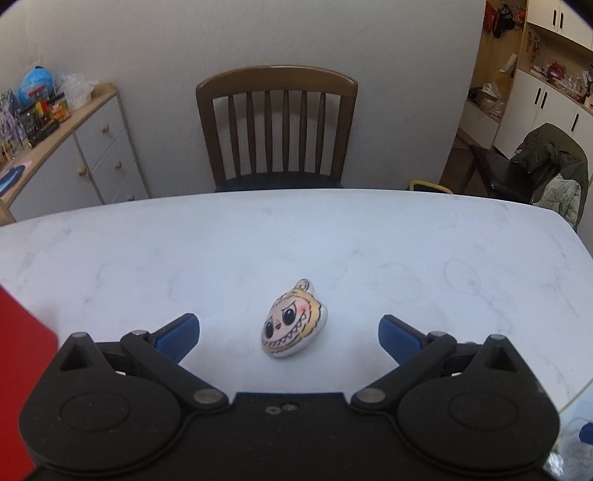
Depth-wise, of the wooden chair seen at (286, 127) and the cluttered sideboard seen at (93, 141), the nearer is the cluttered sideboard.
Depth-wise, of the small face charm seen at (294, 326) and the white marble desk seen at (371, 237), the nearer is the small face charm.
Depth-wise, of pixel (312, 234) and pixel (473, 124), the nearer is pixel (312, 234).
